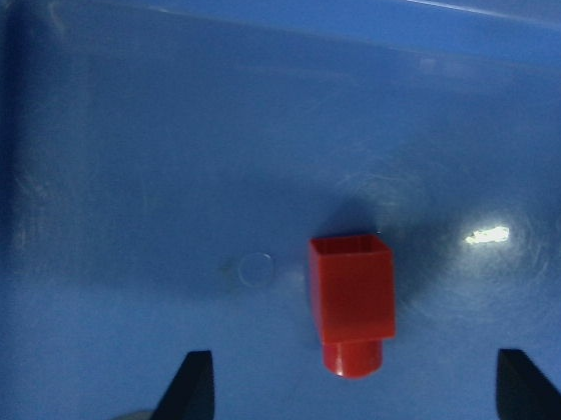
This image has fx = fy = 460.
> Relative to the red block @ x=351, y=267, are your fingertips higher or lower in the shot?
lower
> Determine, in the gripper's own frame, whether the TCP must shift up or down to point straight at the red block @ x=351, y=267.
up
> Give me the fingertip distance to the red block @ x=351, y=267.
around 1.5in
